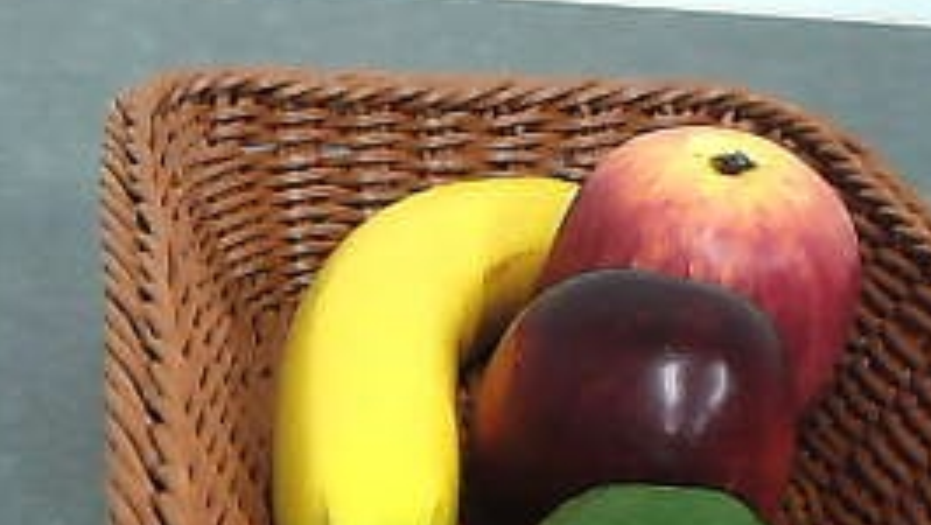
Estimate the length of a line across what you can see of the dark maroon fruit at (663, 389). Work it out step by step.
Actual span ~ 6.2 cm
Edges: (468, 424), (788, 367)
Apparent span = sqrt((788 - 468)**2 + (424 - 367)**2) = 325 px
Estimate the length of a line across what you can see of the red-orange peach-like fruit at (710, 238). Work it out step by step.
Actual span ~ 6.4 cm
Edges: (589, 177), (855, 312)
Apparent span = sqrt((855 - 589)**2 + (312 - 177)**2) = 298 px
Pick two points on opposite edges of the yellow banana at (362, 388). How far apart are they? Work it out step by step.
Actual span ~ 3.8 cm
Edges: (281, 360), (460, 422)
Apparent span = sqrt((460 - 281)**2 + (422 - 360)**2) = 189 px
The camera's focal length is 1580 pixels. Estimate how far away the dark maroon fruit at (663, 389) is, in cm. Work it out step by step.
Depth = focal length * actual span / apparent span = 1580 * 6.2 / 325 = 30.1 cm
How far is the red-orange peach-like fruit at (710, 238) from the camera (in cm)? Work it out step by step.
Depth = focal length * actual span / apparent span = 1580 * 6.4 / 298 = 33.9 cm
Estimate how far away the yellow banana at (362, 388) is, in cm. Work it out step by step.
Depth = focal length * actual span / apparent span = 1580 * 3.8 / 189 = 31.8 cm
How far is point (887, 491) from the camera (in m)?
0.339
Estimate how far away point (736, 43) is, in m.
0.674
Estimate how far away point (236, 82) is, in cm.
41.2
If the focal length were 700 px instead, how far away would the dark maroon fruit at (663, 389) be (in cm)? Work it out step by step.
Depth = focal length * actual span / apparent span = 700 * 6.2 / 325 = 13.4 cm
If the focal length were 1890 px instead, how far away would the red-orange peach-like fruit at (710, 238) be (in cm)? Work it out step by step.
Depth = focal length * actual span / apparent span = 1890 * 6.4 / 298 = 40.6 cm
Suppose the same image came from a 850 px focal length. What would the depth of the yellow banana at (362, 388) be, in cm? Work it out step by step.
Depth = focal length * actual span / apparent span = 850 * 3.8 / 189 = 17.1 cm
